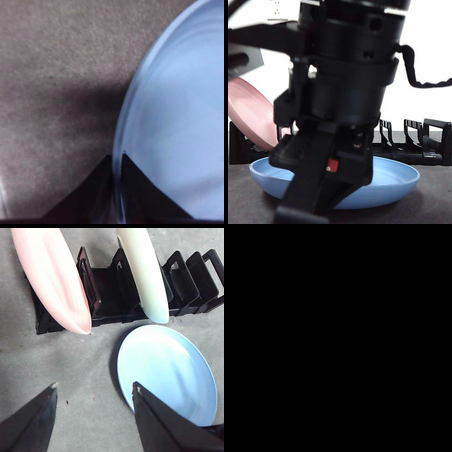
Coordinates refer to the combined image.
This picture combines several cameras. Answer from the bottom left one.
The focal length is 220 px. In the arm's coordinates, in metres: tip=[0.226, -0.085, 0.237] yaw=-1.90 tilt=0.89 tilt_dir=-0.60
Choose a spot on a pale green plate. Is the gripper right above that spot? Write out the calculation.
Pale green plate: pixel (144, 275)
Where the gripper would land: (46, 428)
Error right in the image ≈ 0.094 m
Error up in the image ≈ 0.181 m
Image right, in the arm's axes = (cos(yaw), sin(yaw)) = (cos(-1.90), sin(-1.90)) = (-0.323, -0.946)
Image up, in the arm's axes = (-sin(yaw), cos(yaw)) = (0.946, -0.323)
Move = error right × image right + error up × image up = 0.094 × (-0.323, -0.946) + 0.181 × (0.946, -0.323) = (0.141, -0.147) m
Target = tip + move = (0.226, -0.085) + (0.141, -0.147) = (0.367, -0.232) m
Distance to move = √(0.141² + (-0.147)²) = 0.204 m
Lined up (within 0.02 m)? 0.204 ≥ 0.02, so no
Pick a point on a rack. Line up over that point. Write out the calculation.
Rack: pixel (106, 289)
Where the gripper would land: (46, 428)
Error right in the image ≈ 0.084 m
Error up in the image ≈ 0.246 m
Image right, in the arm's axes = (cos(yaw), sin(yaw)) = (cos(-1.90), sin(-1.90)) = (-0.323, -0.946)
Image up, in the arm's axes = (-sin(yaw), cos(yaw)) = (0.946, -0.323)
Move = error right × image right + error up × image up = 0.084 × (-0.323, -0.946) + 0.246 × (0.946, -0.323) = (0.206, -0.159) m
Target = tip + move = (0.226, -0.085) + (0.206, -0.159) = (0.432, -0.244) m
Distance to move = √(0.206² + (-0.159)²) = 0.260 m
Lined up already (within 0.02 m)? 0.260 ≥ 0.02, so no
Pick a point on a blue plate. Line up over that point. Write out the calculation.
Blue plate: pixel (168, 366)
Where the gripper would land: (46, 428)
Error right in the image ≈ 0.218 m
Error up in the image ≈ 0.115 m
Image right, in the arm's axes = (cos(yaw), sin(yaw)) = (cos(-1.90), sin(-1.90)) = (-0.323, -0.946)
Image up, in the arm's axes = (-sin(yaw), cos(yaw)) = (0.946, -0.323)
Move = error right × image right + error up × image up = 0.218 × (-0.323, -0.946) + 0.115 × (0.946, -0.323) = (0.038, -0.243) m
Target = tip + move = (0.226, -0.085) + (0.038, -0.243) = (0.264, -0.328) m
Distance to move = √(0.038² + (-0.243)²) = 0.246 m
Lined up already (within 0.02 m)? 0.246 ≥ 0.02, so no
